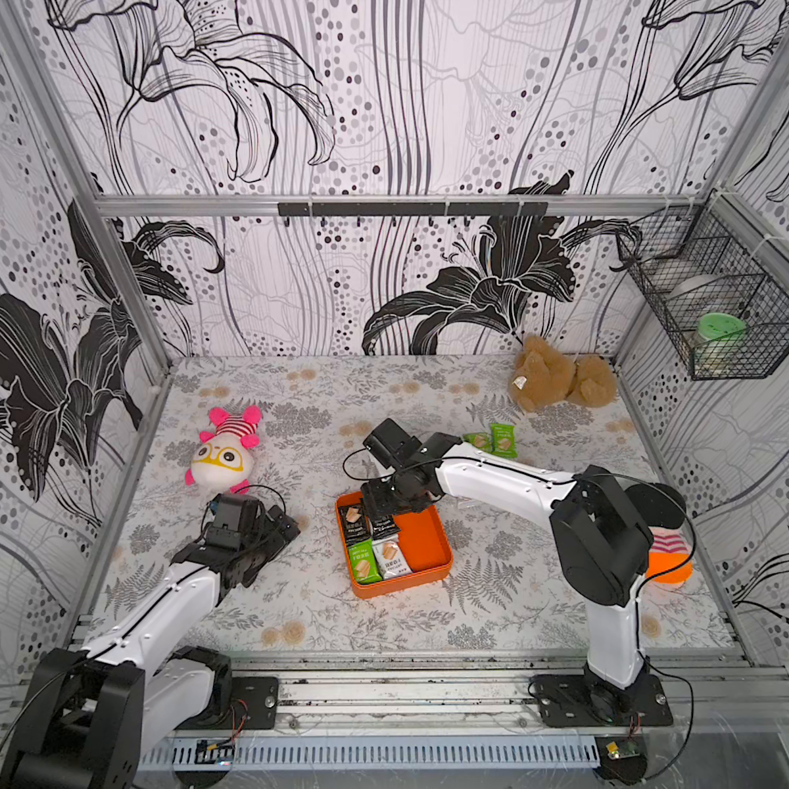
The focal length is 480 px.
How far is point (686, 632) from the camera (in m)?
0.819
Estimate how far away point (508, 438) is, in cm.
106.9
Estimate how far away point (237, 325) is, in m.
1.195
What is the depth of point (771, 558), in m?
0.810
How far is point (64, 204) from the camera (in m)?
0.871
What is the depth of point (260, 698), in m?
0.749
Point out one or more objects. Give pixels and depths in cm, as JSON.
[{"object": "white cookie packet", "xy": [393, 563], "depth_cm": 87.0}, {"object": "brown teddy bear", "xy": [544, 378], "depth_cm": 106.9}, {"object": "green lid cup", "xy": [717, 338], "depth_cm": 73.0}, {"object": "pink white plush toy", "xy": [223, 458], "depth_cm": 96.1}, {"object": "black wire basket", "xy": [731, 310], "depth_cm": 83.1}, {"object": "green cookie packet", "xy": [365, 563], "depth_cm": 86.8}]
